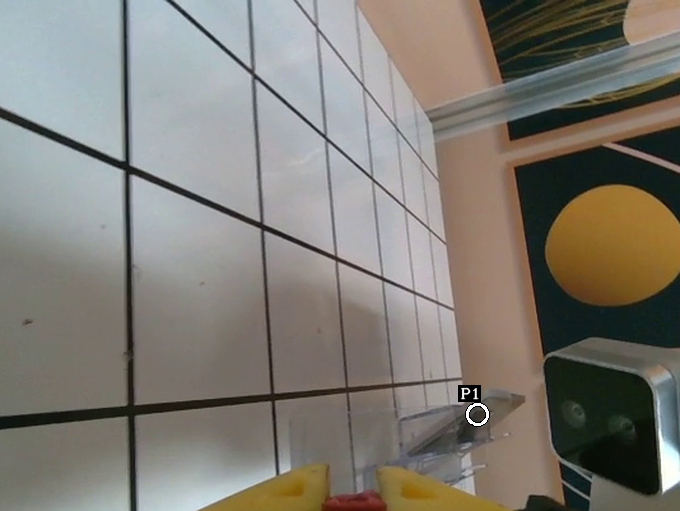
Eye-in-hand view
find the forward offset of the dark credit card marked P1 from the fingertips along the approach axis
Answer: 155 millimeters.
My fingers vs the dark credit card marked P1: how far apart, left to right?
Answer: Right 73 millimeters.
